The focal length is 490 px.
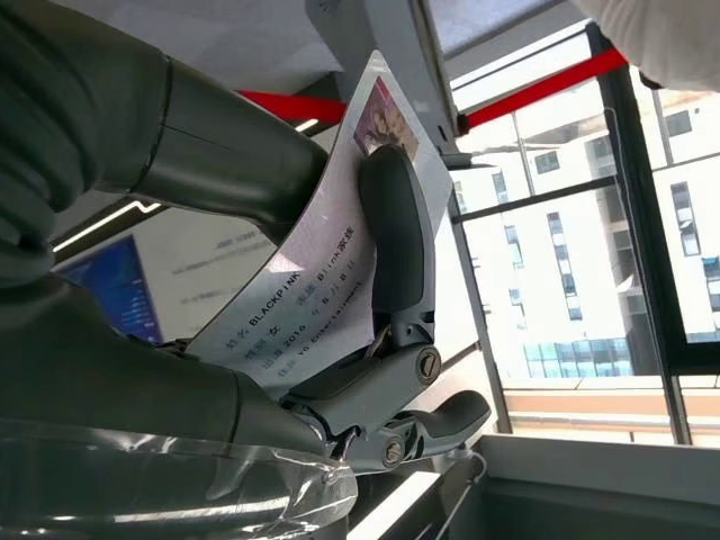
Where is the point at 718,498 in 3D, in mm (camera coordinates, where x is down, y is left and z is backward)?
(1306, -2041, -2588)

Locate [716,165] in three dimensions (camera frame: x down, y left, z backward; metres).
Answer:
(-0.635, -2.169, -2.800)

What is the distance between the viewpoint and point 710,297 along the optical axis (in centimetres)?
291.5

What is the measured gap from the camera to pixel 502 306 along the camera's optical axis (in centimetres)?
404.7

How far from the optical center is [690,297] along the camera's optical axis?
2.988m

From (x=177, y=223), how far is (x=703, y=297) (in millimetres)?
4339

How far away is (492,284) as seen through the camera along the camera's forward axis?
160.26 inches

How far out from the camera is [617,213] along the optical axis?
130.92 inches

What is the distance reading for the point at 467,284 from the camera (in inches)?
160.21

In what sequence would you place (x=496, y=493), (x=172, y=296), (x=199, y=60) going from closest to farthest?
(x=199, y=60)
(x=496, y=493)
(x=172, y=296)

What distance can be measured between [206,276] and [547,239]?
9.811 feet

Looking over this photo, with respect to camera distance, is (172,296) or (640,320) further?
(172,296)

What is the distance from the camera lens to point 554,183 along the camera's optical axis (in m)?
3.591

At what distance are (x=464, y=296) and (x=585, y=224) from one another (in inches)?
43.42

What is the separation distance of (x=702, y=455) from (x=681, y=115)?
80.52 inches

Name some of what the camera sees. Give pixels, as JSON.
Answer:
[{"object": "ID card", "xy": [325, 253]}]

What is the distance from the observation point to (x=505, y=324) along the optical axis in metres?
4.055

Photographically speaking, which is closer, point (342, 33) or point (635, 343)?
point (342, 33)
